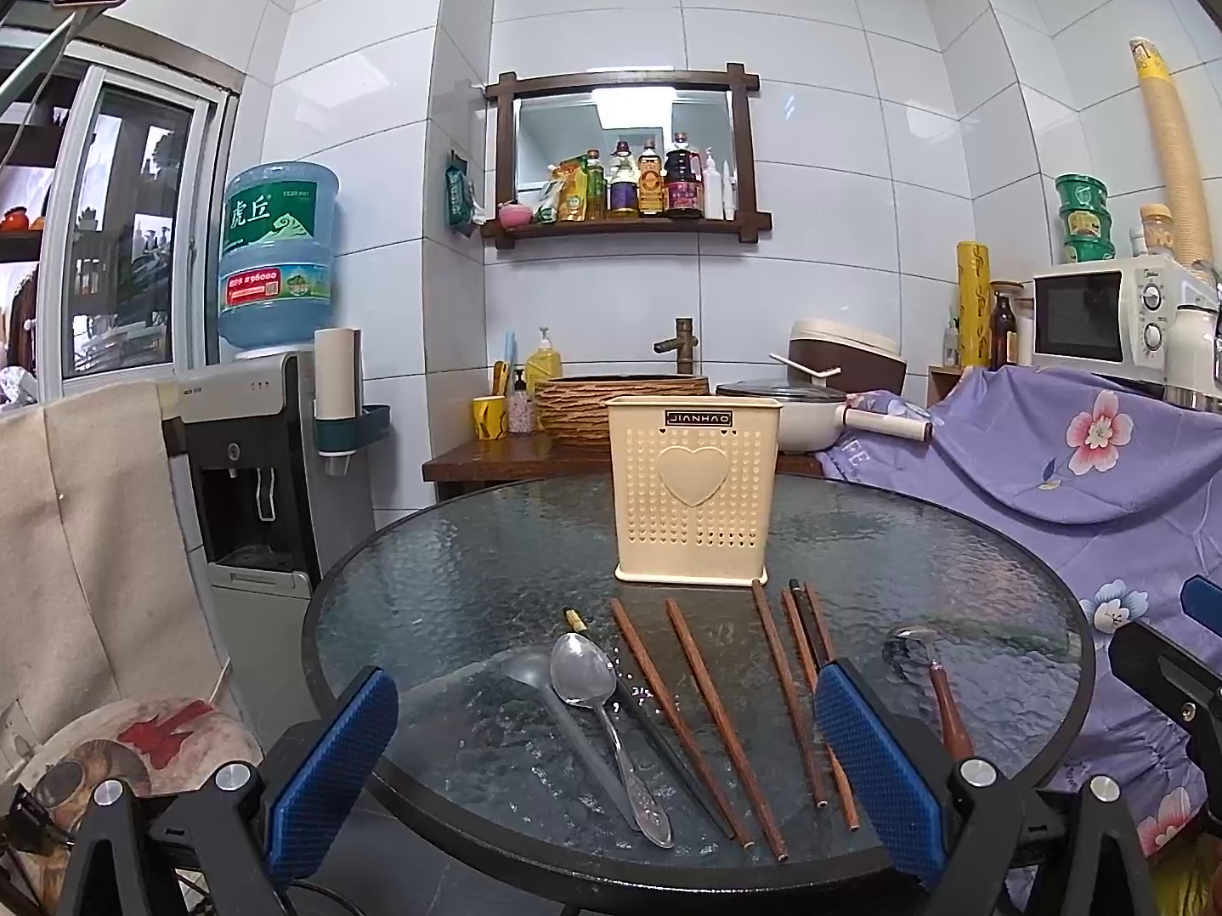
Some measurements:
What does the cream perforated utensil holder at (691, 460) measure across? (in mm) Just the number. 131
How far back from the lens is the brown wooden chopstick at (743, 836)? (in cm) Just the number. 18.8
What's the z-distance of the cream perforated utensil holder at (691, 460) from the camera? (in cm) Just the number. 41.3
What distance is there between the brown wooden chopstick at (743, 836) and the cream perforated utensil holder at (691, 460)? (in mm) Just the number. 290
